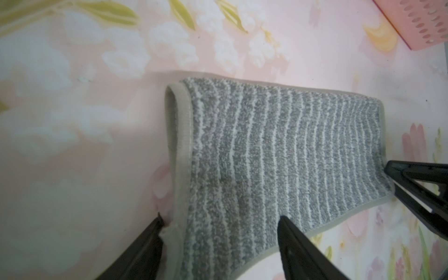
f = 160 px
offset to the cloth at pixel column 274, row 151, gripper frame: right by 4.2 cm; up by 2.2 cm; forward by 4.5 cm
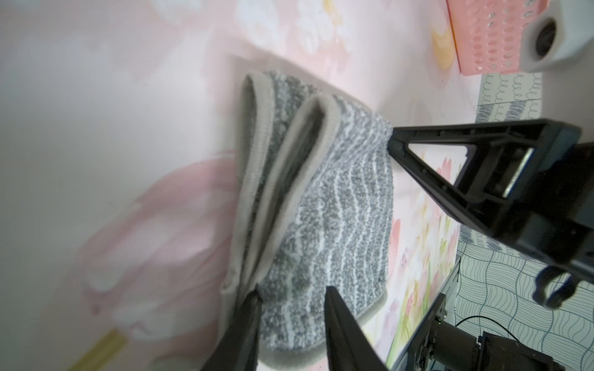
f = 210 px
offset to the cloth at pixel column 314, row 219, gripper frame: right by 1.1 cm; up by 2.1 cm; forward by 2.7 cm
